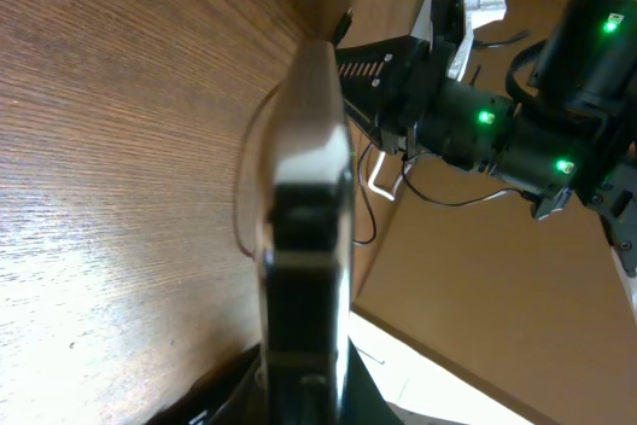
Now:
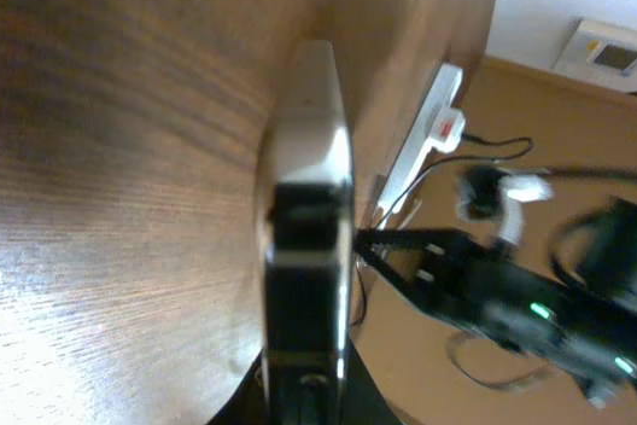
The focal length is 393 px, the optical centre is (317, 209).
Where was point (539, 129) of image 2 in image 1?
hidden
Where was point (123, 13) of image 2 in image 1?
out of view
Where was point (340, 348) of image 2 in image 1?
on the gripper
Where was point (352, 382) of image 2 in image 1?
on the gripper
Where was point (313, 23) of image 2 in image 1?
out of view
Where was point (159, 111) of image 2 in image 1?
out of view
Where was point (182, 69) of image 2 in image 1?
out of view
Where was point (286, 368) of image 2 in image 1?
on the gripper
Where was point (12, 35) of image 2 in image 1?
out of view
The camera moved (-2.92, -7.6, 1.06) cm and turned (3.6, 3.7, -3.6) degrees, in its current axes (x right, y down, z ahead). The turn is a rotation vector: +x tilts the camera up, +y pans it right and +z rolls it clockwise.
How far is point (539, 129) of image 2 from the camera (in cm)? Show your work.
Same point in image 1: hidden, so can't triangulate
Depth ≈ 84.7 cm
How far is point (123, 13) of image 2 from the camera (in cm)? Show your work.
Same point in image 1: out of view, so can't triangulate
Depth ≈ 11.0 cm
